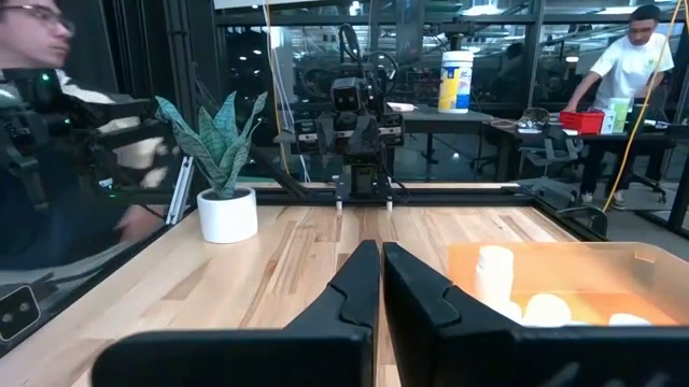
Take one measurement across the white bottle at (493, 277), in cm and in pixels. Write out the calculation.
Actual span ≈ 3.9 cm
Opposite edges: (476, 276), (513, 279)
Span in the image = √((513 - 476)² + (279 - 276)²) = 37 px
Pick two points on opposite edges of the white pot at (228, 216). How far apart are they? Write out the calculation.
Actual span ≈ 9.3 cm
Opposite edges: (200, 218), (256, 212)
Span in the image = √((256 - 200)² + (218 - 212)²) = 56 px
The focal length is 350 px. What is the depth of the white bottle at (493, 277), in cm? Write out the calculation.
Depth = focal length · actual span / span in the image = 350 · 3.9 / 37 = 36.9 cm
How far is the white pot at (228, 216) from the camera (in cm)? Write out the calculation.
Depth = focal length · actual span / span in the image = 350 · 9.3 / 56 = 58.1 cm
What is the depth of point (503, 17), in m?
3.220
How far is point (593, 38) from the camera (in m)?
3.216
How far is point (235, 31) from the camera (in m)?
3.331
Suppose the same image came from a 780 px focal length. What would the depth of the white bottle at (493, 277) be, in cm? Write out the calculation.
Depth = focal length · actual span / span in the image = 780 · 3.9 / 37 = 82.2 cm
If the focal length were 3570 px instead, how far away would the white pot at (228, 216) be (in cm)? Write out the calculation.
Depth = focal length · actual span / span in the image = 3570 · 9.3 / 56 = 592.9 cm
